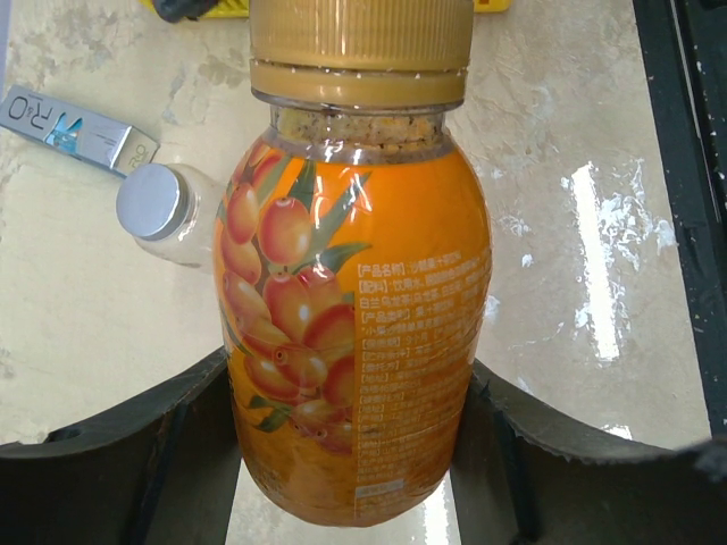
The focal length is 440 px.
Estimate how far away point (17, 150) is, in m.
0.526
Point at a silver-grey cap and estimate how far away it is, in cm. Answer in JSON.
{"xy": [152, 202], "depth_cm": 30.2}
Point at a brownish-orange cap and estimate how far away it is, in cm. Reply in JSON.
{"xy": [361, 45], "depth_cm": 6.4}
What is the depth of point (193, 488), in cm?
9.7
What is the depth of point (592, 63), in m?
0.365
